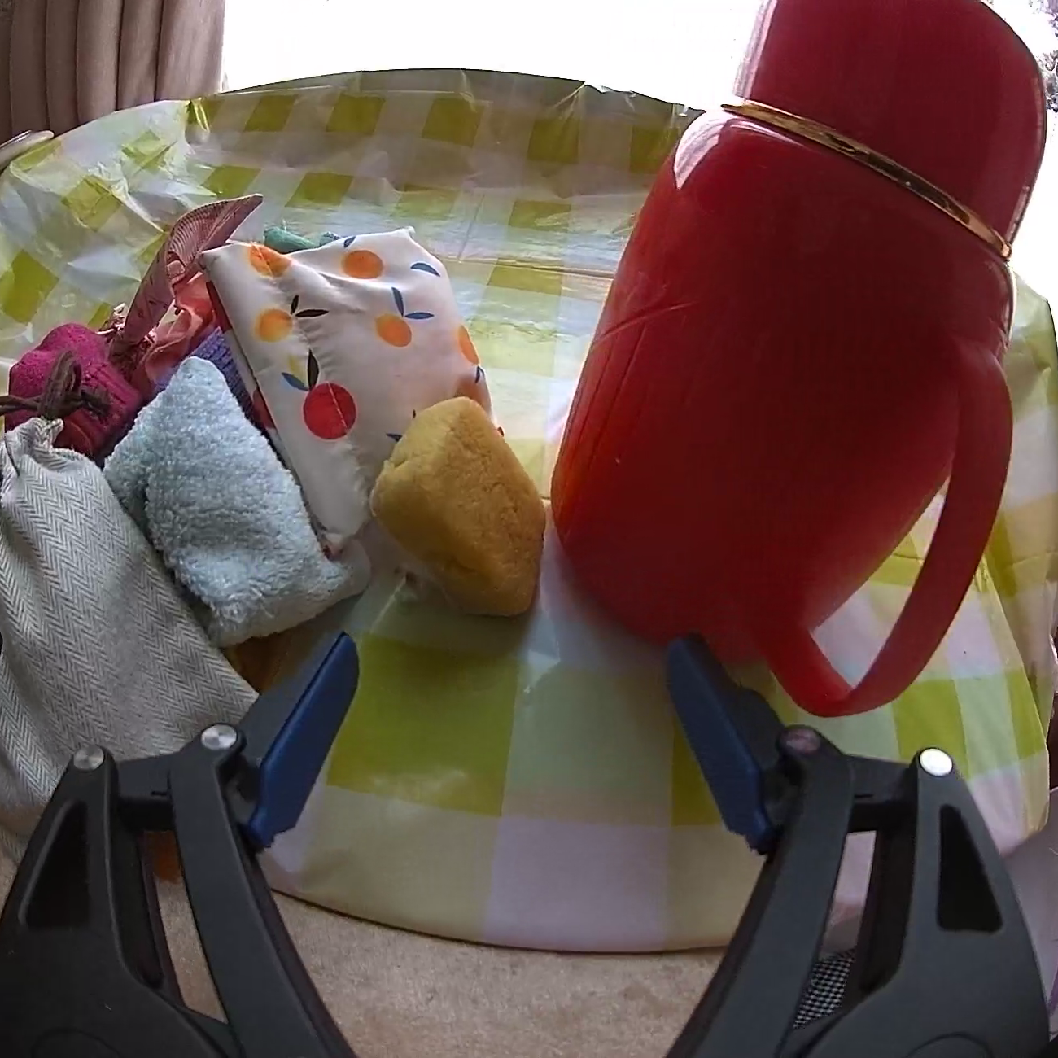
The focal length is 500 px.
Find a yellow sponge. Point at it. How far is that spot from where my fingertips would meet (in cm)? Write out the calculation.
Where the fingertips would meet: pixel (517, 644), depth ≈ 12.9 cm
Yellow sponge: pixel (465, 512), depth ≈ 14.2 cm
Forward = object depth - fingertip depth = 14.2 - 12.9 = 1.3 cm
Right of the fingertips ≈ -1.5 cm
Down from the fingertips ≈ -3.5 cm
Straight-line distance = √(forward² + right² + down²) = √(1.3² + (-1.5)² + (-3.5)²) = 4.0 cm
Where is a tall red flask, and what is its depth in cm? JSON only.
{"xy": [789, 366], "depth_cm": 9.3}
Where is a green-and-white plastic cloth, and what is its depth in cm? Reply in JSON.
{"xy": [423, 732], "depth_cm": 14.7}
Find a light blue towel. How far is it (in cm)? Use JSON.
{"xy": [220, 505], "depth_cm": 11.8}
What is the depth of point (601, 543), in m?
0.16
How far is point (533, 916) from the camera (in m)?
0.11
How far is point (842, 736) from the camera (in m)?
0.15
